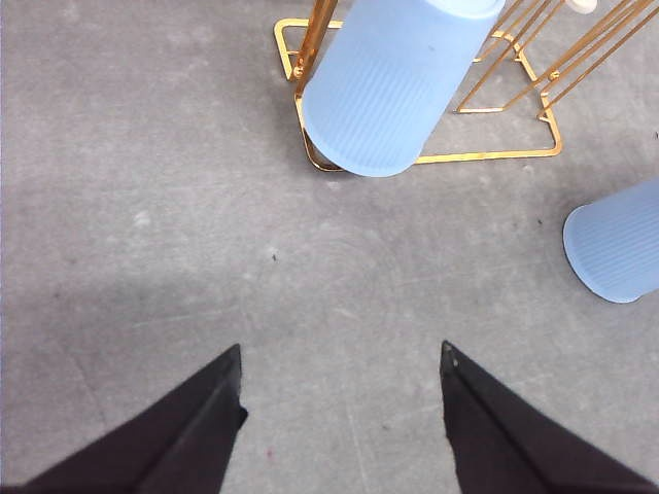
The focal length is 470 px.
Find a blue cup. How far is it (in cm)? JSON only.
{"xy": [392, 69], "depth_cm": 22.6}
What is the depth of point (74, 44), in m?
0.30
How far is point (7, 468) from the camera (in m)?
0.22
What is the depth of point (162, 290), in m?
0.27
